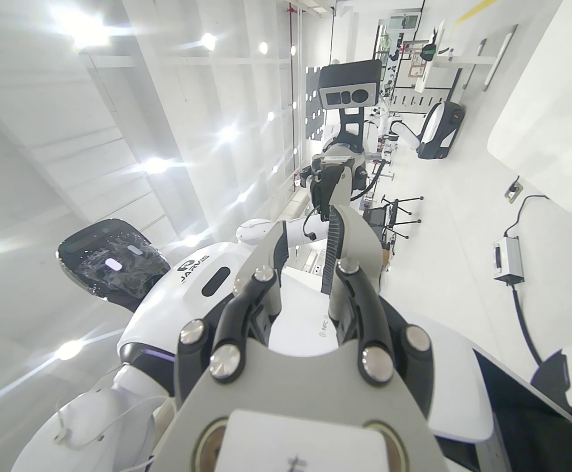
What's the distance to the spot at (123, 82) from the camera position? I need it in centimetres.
About 309.6 centimetres.
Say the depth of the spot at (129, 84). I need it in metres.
About 3.156 metres.
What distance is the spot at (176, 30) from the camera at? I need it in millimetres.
About 3419 millimetres.
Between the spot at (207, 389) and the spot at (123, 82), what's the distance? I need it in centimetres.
About 466.5 centimetres.
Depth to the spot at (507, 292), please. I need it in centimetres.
About 127.0 centimetres.
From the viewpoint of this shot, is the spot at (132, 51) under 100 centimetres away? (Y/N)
N.
